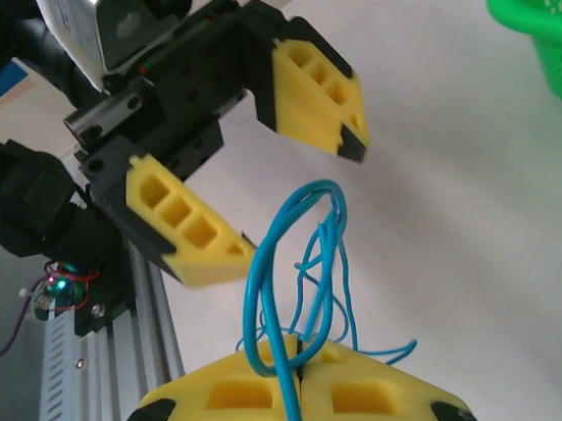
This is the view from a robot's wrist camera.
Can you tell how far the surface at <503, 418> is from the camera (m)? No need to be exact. 0.21m or so.
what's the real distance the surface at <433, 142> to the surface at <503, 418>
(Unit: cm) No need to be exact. About 21cm.
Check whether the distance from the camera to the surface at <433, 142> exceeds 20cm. Yes
